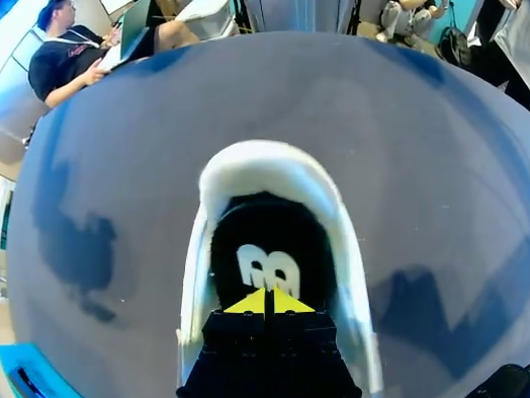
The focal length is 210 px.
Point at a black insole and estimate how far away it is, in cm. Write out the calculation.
Location: (266, 222)
Edges: (211, 250), (331, 251)
Size in the image = √((331 − 211)² + (251 − 250)²) = 120 px
Actual size ≈ 5.5 cm
Distance = focal length × actual size ÷ size in the image = 210 × 5.5 ÷ 120 = 9.6 cm
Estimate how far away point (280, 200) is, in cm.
8.3
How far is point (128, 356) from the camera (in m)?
0.158
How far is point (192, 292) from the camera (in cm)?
9.0
